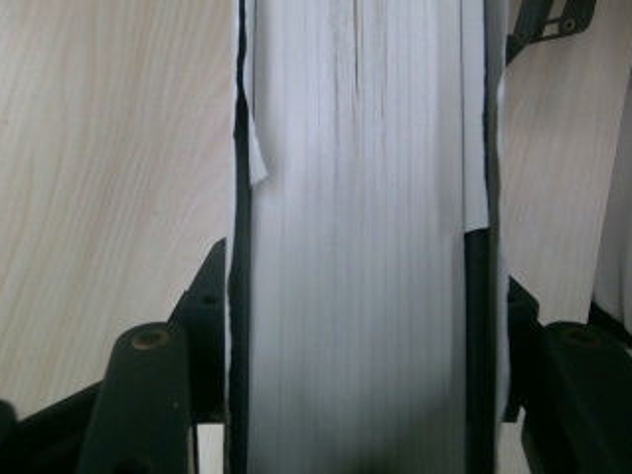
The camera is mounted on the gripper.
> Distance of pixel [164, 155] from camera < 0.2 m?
no
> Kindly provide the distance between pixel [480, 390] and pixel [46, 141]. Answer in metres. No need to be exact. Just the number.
0.31
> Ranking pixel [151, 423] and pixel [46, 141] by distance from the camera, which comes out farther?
pixel [46, 141]
